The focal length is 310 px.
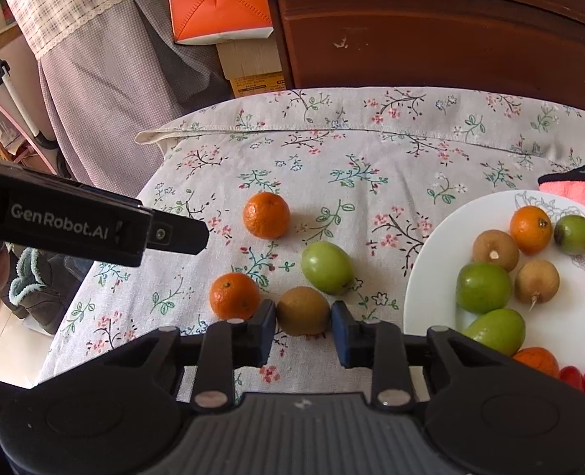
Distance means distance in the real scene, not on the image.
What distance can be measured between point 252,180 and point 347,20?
0.19 m

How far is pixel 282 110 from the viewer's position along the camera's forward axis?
12.40 inches

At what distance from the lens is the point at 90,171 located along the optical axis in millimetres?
492

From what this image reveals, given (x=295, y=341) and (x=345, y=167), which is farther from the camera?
(x=345, y=167)

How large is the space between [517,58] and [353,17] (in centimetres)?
17.9

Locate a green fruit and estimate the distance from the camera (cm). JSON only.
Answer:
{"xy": [326, 266], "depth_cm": 17.4}

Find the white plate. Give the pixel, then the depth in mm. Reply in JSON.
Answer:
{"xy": [432, 288], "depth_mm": 161}

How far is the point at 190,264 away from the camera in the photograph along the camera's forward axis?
0.22 meters

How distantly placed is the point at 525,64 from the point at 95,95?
613 millimetres

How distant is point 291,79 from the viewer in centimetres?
33.8

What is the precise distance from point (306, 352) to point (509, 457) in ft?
0.45

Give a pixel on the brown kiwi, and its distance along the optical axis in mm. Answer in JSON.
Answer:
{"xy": [303, 310], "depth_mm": 139}

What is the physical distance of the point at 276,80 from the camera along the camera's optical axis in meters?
0.47

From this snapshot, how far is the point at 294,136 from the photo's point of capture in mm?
312

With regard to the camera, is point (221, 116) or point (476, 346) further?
point (221, 116)

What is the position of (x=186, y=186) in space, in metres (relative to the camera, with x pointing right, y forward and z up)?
(-0.101, 0.282, 0.048)

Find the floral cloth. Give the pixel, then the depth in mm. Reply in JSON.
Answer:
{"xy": [348, 154], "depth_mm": 273}

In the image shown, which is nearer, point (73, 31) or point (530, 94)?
point (530, 94)

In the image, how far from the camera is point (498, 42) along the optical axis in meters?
0.22

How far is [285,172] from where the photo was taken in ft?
0.88

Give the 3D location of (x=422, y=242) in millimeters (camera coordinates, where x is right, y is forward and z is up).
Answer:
(86, 195, -4)
